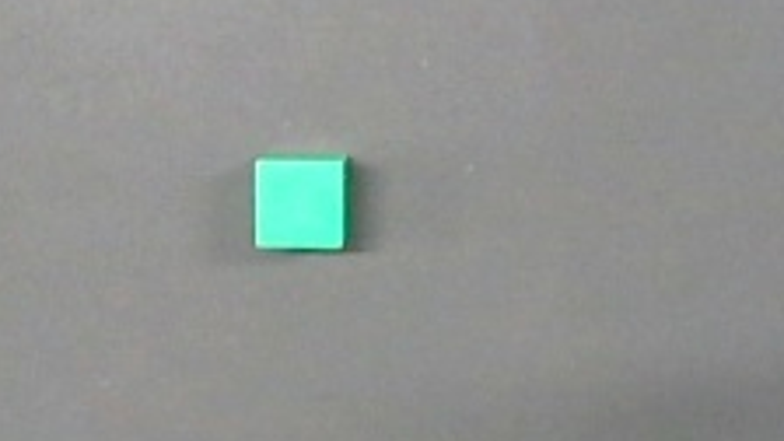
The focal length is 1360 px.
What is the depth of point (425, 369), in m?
0.595
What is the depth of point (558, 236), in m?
0.581
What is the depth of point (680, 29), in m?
0.561
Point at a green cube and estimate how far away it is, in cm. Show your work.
Position in the image: (299, 194)
Edge pixels: (257, 204), (348, 204)
Apparent size = 348 - 257 = 91 px
True size ≈ 3.7 cm
Depth = focal length × true size / apparent size = 1360 × 3.7 / 91 = 55.3 cm
